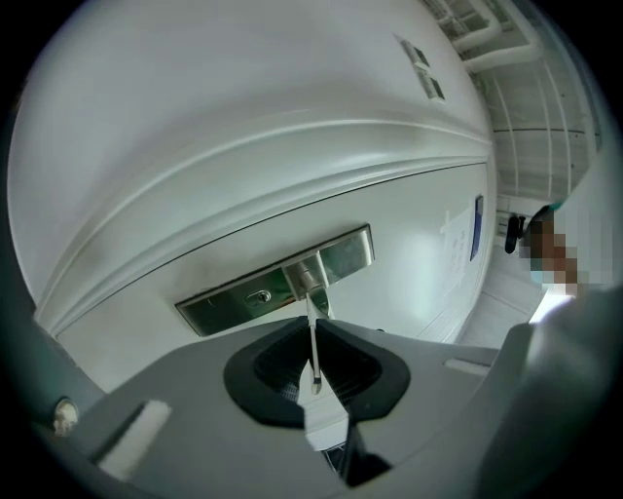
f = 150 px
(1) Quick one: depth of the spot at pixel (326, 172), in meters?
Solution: Roughly 0.160 meters.
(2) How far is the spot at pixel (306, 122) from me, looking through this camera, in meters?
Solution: Roughly 0.132 meters.
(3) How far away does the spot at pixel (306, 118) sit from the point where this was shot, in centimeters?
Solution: Roughly 13.1 centimeters.
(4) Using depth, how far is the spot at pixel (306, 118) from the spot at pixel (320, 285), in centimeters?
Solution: Roughly 20.2 centimeters.
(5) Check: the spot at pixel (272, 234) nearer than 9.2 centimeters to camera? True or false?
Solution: False.
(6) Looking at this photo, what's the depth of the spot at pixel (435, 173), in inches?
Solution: Roughly 9.3 inches.
